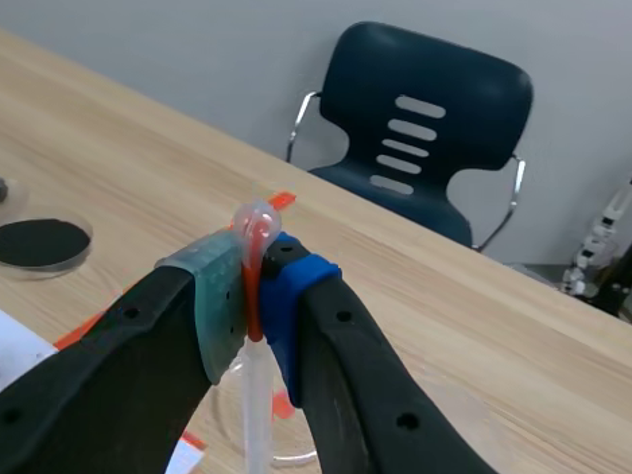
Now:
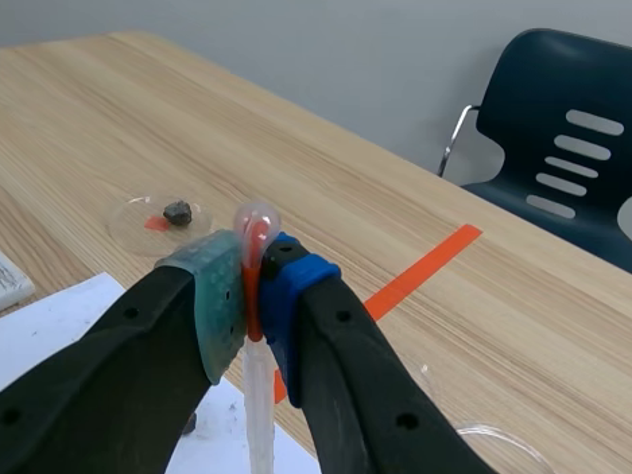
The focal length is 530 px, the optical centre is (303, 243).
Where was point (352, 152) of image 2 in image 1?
[181, 131]
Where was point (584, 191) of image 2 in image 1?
[418, 170]
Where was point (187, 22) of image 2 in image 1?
[22, 8]
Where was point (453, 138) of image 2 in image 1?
[297, 123]
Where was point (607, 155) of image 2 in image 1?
[433, 136]
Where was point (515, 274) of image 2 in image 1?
[323, 230]
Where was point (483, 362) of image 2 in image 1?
hidden
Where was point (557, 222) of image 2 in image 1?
[399, 200]
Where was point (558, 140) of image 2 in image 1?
[392, 124]
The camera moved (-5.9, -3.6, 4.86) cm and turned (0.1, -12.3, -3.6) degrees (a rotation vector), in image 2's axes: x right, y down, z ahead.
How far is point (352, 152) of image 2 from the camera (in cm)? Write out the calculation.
In image 1: (181, 131)
Lens distortion: small
With the camera's turn undone = (181, 131) rotated by (-0.1, 12.3, 3.6) degrees = (304, 131)
Parallax in x = 304 - 352 = -48 px
Pixels from centre = 304 - 303 = 1 px
Depth = (focal length * move right - pixels from centre * move ahead) / parallax = (530 * (-5.9) - 1 * 4.86) / (-48) = (-3127 - 4.86) / (-48) = -3131.86 / (-48) = 65.2 cm
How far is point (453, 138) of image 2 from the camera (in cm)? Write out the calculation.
In image 1: (297, 123)
Lens distortion: small
With the camera's turn undone = (297, 123) rotated by (-0.1, 12.3, 3.6) degrees = (420, 125)
Parallax in x = 420 - 453 = -33 px
Pixels from centre = 420 - 303 = 117 px
Depth = (focal length * move right - pixels from centre * move ahead) / parallax = (530 * (-5.9) - 117 * 4.86) / (-33) = (-3127 - 568.62) / (-33) = -3695.62 / (-33) = 112.0 cm
